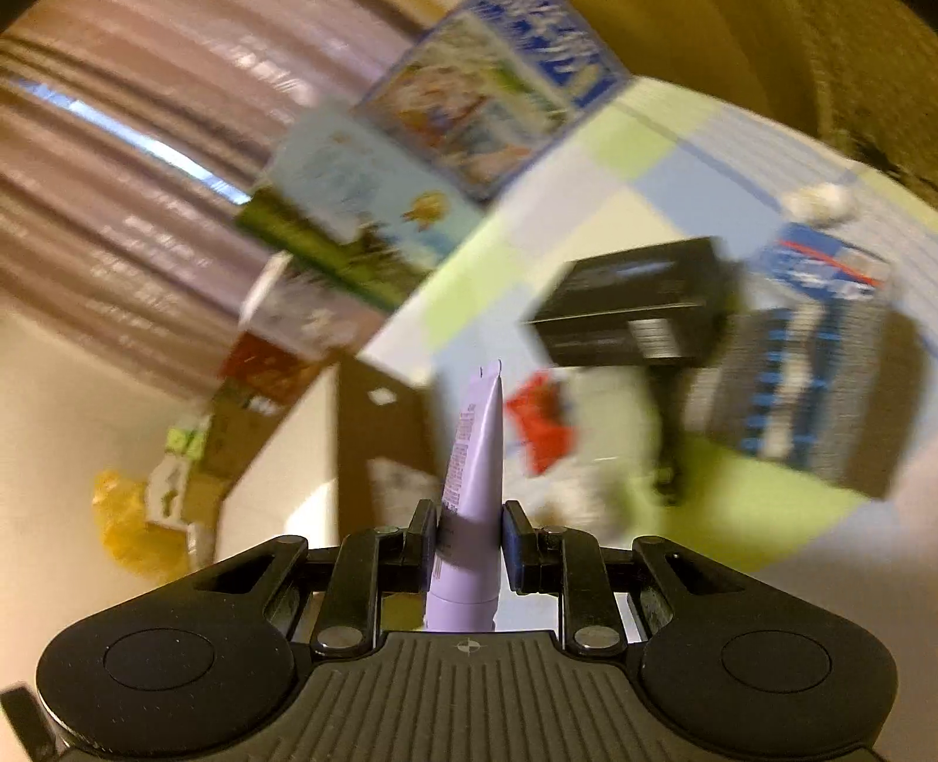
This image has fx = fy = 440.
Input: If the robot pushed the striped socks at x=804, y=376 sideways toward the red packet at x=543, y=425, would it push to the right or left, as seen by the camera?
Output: Left.
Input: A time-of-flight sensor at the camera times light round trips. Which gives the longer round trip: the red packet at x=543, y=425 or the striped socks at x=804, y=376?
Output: The red packet.
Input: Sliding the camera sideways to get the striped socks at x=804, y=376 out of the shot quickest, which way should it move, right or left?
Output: Left.
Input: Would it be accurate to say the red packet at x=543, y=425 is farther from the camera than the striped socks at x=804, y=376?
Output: Yes.
